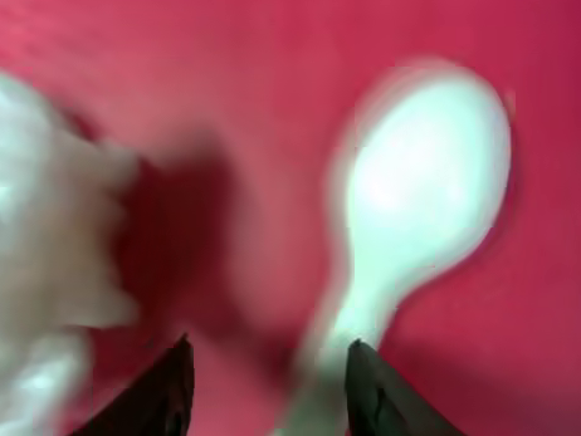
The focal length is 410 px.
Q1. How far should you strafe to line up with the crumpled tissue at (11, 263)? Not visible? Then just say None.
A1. 2.5 inches to the left

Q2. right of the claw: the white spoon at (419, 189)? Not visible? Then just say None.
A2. yes

